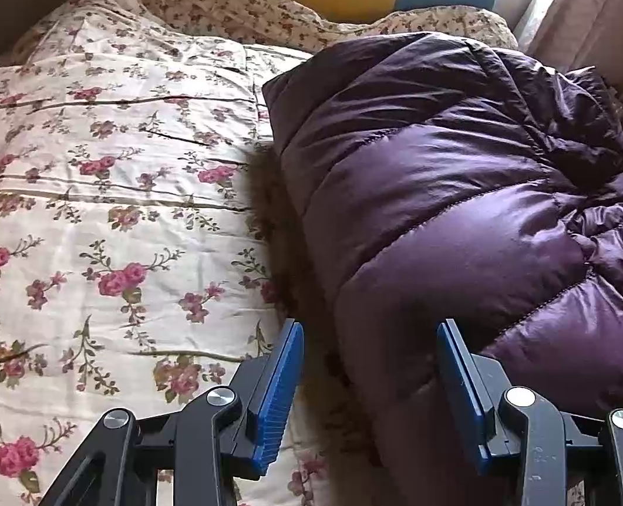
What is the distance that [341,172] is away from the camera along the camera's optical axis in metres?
0.168

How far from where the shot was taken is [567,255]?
4.10 inches

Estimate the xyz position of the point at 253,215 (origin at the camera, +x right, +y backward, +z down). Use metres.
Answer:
(-0.043, -0.265, -0.027)

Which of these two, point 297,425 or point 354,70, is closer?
point 297,425

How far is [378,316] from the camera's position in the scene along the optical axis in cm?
12.6

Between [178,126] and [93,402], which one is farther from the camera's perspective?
[178,126]

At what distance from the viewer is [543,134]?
152 millimetres

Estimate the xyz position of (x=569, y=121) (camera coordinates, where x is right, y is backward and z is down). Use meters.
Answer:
(0.141, -0.154, -0.074)

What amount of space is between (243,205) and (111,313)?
128 millimetres

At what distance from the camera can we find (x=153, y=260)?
21.4cm

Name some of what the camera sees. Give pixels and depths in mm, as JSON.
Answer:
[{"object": "floral bedspread", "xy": [76, 212], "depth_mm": 217}]

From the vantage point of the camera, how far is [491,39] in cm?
92.4

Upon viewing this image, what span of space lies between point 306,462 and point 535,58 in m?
1.621

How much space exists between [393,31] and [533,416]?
3.539ft

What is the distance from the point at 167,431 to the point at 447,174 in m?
0.132

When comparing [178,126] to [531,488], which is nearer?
[531,488]

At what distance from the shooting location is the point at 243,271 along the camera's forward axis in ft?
0.755

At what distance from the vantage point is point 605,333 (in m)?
0.083
